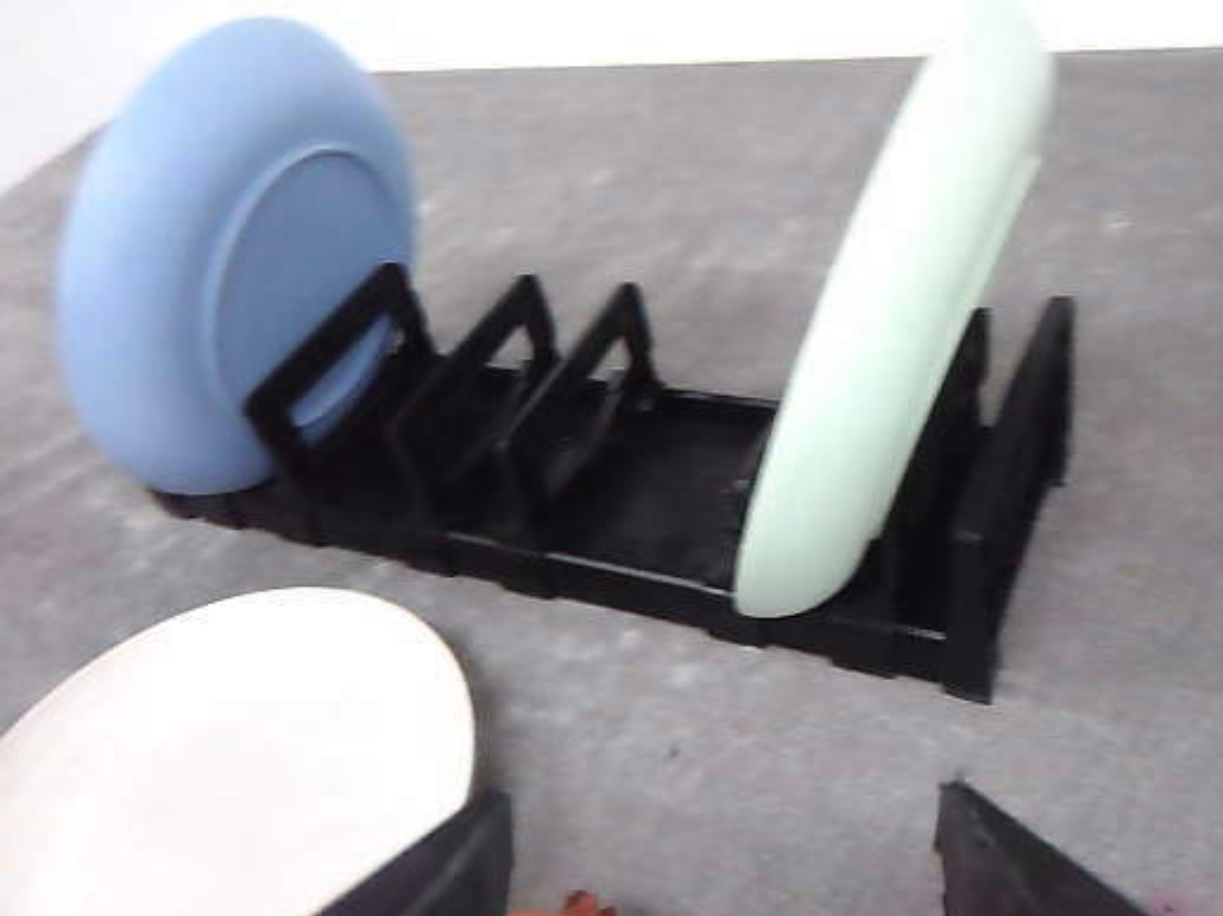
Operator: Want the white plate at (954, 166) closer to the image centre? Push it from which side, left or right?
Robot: Right.
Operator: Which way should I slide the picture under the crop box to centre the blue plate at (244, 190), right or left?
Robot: Right.
